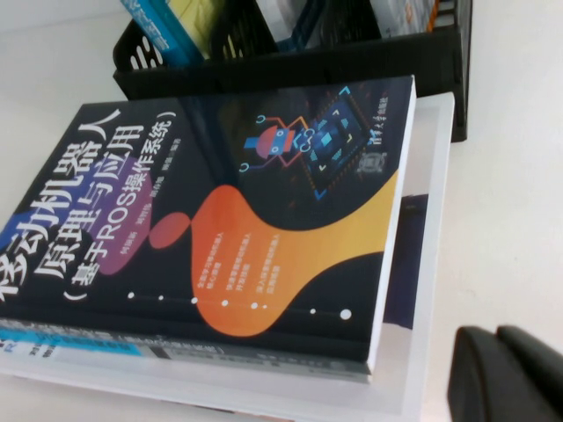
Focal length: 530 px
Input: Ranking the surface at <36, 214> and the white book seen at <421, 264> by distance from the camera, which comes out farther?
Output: The surface at <36, 214>.
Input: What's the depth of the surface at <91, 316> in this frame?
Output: Roughly 27.7cm.
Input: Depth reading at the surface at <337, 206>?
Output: Roughly 26.9cm.
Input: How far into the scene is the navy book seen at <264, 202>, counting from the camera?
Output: Roughly 28.7cm.
